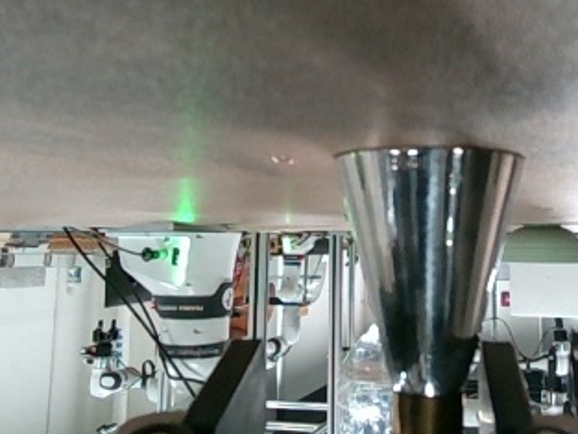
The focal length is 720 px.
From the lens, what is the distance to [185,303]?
121.3 centimetres

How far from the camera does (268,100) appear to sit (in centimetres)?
10.2

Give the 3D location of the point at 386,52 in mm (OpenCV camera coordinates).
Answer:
(10, -17, 74)

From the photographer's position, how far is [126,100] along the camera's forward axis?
10.5cm

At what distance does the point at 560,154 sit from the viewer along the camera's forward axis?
0.16 m

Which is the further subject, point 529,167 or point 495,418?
point 529,167

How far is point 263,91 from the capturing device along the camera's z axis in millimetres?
97

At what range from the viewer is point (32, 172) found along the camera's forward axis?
0.24 meters

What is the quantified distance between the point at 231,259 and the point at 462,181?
1124mm

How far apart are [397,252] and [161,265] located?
109.9 centimetres

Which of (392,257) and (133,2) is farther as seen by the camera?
(392,257)

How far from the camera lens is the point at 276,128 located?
0.13 meters

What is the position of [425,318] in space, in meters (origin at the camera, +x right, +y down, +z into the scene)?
(0.027, 0.020, 0.143)

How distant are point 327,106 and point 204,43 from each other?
35 mm

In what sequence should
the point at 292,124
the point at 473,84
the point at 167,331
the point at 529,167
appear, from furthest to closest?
the point at 167,331 → the point at 529,167 → the point at 292,124 → the point at 473,84

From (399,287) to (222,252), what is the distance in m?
1.09

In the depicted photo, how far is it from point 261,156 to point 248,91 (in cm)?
7.1

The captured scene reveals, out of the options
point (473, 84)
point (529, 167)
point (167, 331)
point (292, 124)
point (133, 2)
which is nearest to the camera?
point (133, 2)

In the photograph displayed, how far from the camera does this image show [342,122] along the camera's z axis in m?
0.12

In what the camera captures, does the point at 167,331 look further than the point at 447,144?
Yes

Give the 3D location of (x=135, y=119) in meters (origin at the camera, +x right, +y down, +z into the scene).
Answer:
(-0.025, -0.016, 0.123)

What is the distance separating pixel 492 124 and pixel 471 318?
0.05 metres

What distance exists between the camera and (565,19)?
0.06 metres
